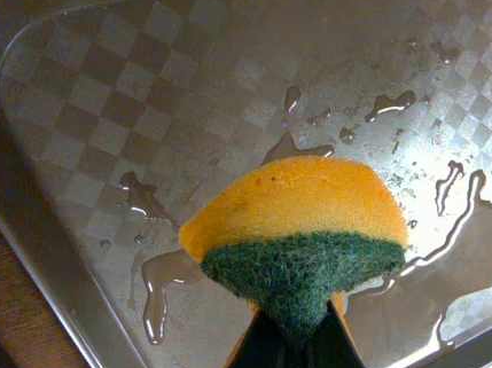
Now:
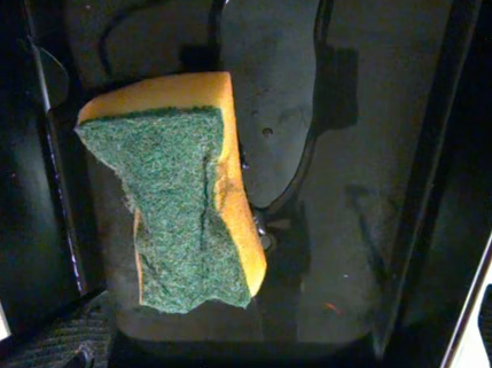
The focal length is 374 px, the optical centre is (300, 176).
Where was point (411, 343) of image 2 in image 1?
out of view
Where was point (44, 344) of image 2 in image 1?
on the gripper
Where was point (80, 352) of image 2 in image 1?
on the gripper
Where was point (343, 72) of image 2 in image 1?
out of view
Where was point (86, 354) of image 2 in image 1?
on the gripper
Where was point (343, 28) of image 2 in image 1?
out of view
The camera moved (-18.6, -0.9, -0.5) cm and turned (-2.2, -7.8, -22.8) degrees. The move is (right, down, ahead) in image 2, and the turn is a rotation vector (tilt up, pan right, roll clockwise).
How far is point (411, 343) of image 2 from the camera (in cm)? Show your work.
Same point in image 1: out of view, so can't triangulate
Depth: about 19.9 cm
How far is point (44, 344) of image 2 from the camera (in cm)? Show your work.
Same point in image 1: it moves with the camera, so can't triangulate
Depth: about 7.0 cm
